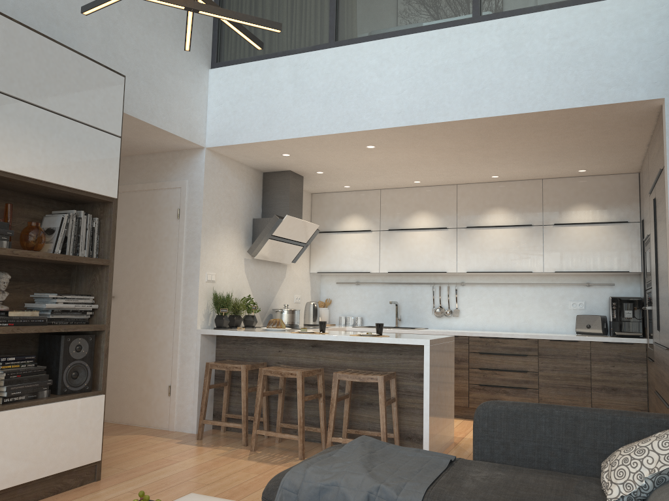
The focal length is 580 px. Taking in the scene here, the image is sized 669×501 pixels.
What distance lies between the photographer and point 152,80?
173 inches

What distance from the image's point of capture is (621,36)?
3724mm

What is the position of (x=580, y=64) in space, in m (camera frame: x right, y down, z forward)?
(1.62, -1.22, 3.81)

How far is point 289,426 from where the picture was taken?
4.44 metres

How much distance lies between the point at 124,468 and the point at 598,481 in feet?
9.23

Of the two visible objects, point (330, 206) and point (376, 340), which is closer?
point (376, 340)

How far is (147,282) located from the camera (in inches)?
200

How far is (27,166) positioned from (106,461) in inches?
79.8

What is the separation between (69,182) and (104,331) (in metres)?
0.91

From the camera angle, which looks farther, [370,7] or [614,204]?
[614,204]

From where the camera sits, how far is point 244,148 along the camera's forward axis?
16.3 ft

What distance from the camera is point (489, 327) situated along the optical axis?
621 centimetres

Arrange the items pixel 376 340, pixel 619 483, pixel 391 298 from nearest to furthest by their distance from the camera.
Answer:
1. pixel 619 483
2. pixel 376 340
3. pixel 391 298

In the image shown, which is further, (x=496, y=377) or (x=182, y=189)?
(x=496, y=377)

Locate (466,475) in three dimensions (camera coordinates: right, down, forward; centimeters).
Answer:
(51, 88, 225)

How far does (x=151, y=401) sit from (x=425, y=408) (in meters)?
2.40

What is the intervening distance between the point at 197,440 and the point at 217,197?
6.70 ft

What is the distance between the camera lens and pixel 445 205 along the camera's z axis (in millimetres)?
6204

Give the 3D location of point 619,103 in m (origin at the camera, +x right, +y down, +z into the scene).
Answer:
(1.82, -0.94, 3.70)

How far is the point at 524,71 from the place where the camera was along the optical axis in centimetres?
395

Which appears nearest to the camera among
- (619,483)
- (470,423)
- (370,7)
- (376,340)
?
(619,483)

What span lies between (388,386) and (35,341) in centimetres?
241

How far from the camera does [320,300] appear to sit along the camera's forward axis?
7.04 metres
